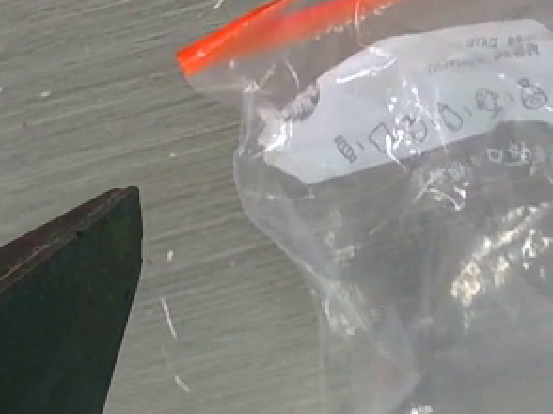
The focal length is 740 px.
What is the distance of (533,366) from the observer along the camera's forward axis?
0.927ft

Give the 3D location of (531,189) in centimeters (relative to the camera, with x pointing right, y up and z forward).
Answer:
(10.1, 0.7, 28.6)

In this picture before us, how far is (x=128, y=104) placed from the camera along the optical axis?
323 millimetres

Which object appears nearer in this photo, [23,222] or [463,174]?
[463,174]

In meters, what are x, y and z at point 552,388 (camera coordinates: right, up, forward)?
(0.105, -0.069, 0.281)

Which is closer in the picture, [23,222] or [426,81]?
[426,81]

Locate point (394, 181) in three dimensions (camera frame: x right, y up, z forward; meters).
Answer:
(0.048, 0.010, 0.295)

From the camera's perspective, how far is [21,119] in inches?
13.09

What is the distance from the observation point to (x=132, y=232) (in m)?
0.151

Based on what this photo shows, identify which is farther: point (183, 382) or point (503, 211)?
point (183, 382)

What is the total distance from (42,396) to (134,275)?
43 mm

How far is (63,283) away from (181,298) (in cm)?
19.6

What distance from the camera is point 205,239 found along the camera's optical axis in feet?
1.024

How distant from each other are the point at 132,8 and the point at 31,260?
23.5 centimetres

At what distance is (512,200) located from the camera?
287mm

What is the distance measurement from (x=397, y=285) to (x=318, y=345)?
3.9 cm

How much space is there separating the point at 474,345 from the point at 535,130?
8.8cm

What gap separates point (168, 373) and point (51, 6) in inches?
6.56

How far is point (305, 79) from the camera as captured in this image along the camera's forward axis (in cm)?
28.9

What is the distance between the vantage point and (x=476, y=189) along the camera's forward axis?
0.952 feet

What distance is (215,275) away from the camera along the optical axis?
311 mm
